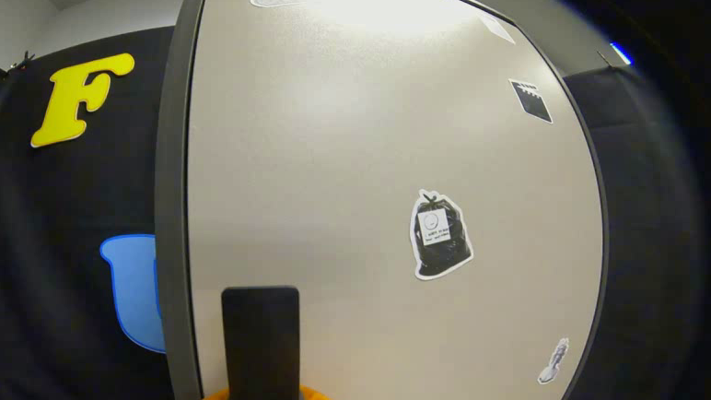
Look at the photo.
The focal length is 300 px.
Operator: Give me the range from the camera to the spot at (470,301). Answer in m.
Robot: Around 0.170m.
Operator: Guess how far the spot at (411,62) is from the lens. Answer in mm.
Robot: Estimated at 195mm.
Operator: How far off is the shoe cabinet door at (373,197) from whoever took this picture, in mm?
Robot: Depth: 161mm.
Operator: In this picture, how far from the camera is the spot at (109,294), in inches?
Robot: It's about 18.0in away.
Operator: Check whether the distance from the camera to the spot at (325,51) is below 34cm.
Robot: yep
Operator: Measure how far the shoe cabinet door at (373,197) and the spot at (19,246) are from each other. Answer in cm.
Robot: My estimate is 80.2cm.
